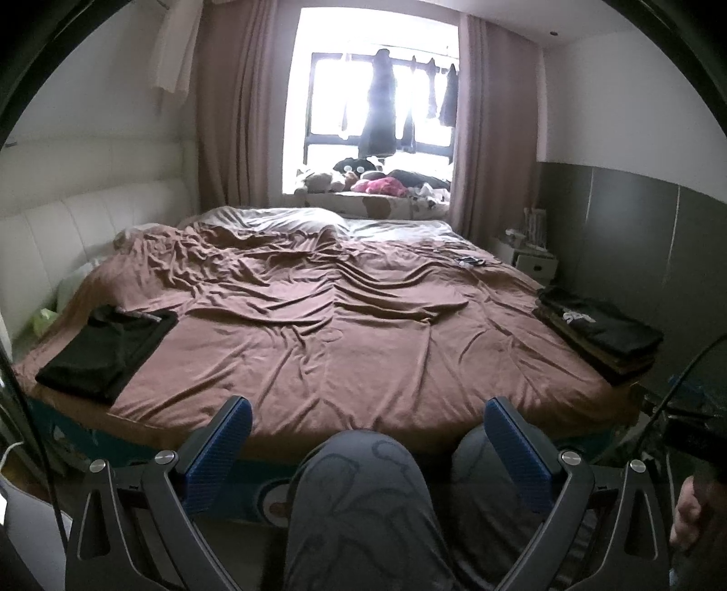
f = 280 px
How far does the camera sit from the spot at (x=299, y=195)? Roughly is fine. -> That's 1.7 meters.
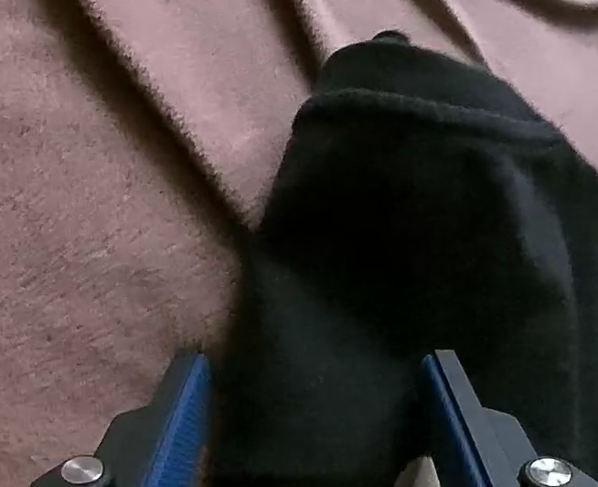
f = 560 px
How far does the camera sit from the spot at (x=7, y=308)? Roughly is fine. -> That's 0.1 meters.
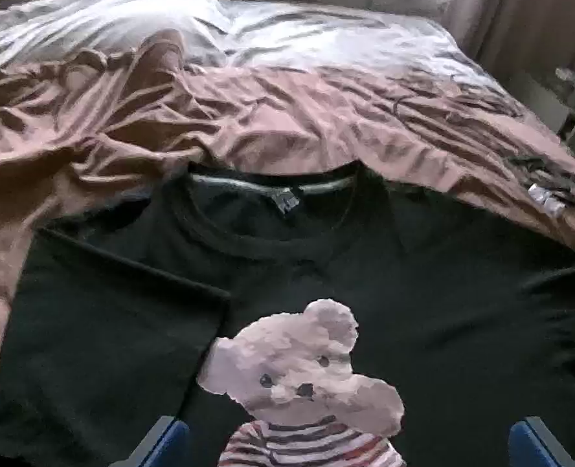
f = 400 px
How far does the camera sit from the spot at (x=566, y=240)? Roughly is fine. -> That's 0.4 meters.
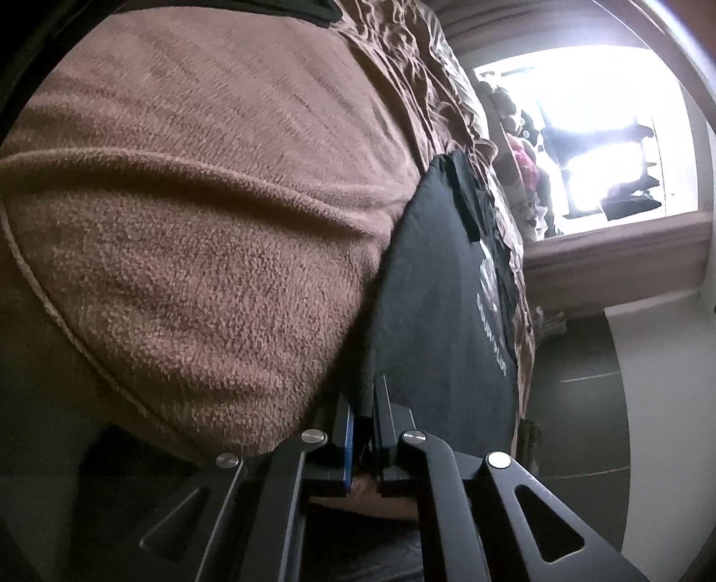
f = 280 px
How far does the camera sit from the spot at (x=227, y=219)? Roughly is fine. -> That's 0.1 meters.
